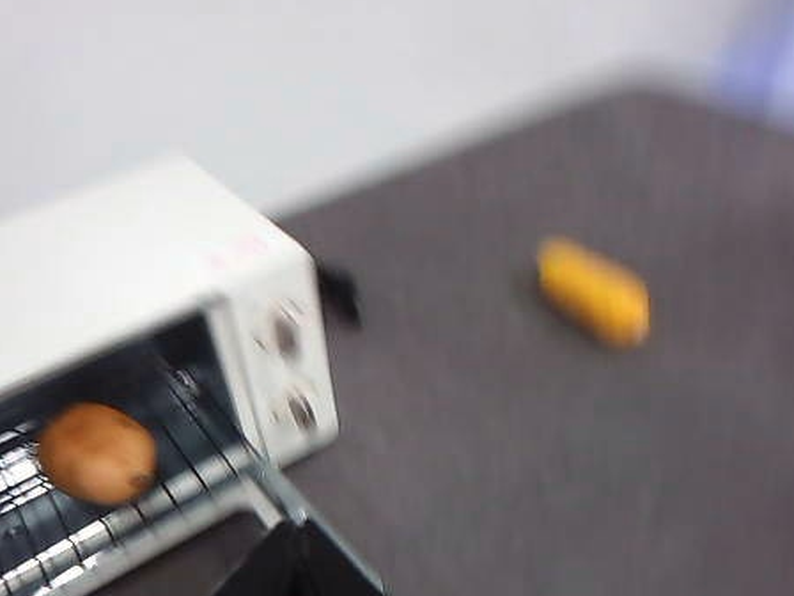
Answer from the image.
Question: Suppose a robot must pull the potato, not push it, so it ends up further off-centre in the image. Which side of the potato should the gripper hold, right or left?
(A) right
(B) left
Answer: B

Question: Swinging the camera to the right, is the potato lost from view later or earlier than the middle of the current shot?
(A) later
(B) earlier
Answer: B

